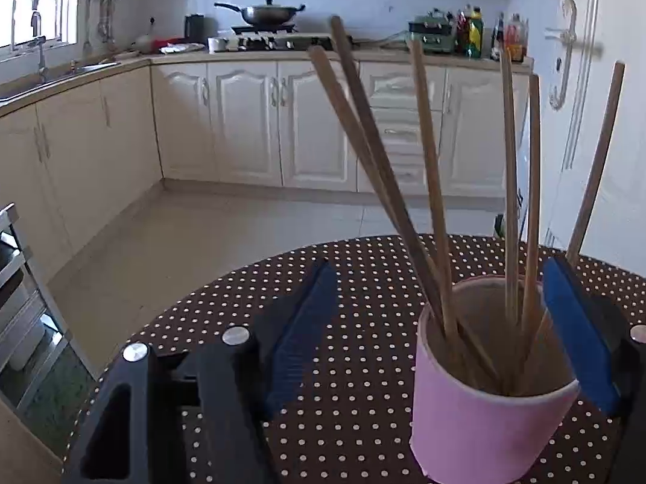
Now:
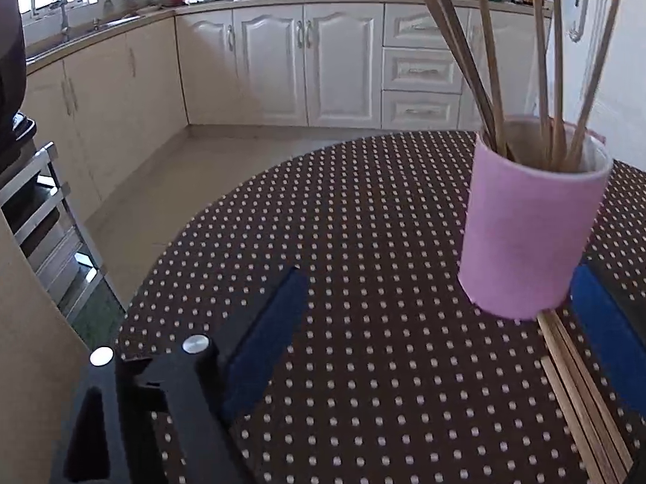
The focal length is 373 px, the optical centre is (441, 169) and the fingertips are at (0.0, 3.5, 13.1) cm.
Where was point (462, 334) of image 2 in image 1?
out of view
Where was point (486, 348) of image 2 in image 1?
out of view
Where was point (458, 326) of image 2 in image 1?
out of view
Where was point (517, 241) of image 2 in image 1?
[469, 442]
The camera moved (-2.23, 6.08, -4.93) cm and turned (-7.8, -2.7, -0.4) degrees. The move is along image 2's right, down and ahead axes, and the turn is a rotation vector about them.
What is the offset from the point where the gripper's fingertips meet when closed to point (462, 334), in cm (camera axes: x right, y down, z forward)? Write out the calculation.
Same point in image 1: out of view, so can't triangulate
Depth by eye ≈ 20.4 cm
Right of the camera ≈ 1.2 cm
Down from the camera ≈ 9.7 cm
Offset = (right, down, depth) - fingertips = (1.2, 9.7, 20.4) - (0.0, 3.5, 13.1) = (1.2, 6.2, 7.3) cm
Would the fingertips close on that exact spot? no
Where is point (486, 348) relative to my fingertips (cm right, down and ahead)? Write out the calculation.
Same point in image 1: out of view, so can't triangulate
Depth by eye ≈ 19.6 cm
Right of the camera ≈ 2.6 cm
Down from the camera ≈ 10.3 cm
Offset = (right, down, depth) - fingertips = (2.6, 10.3, 19.6) - (0.0, 3.5, 13.1) = (2.6, 6.8, 6.5) cm
Would the fingertips close on that exact spot? no
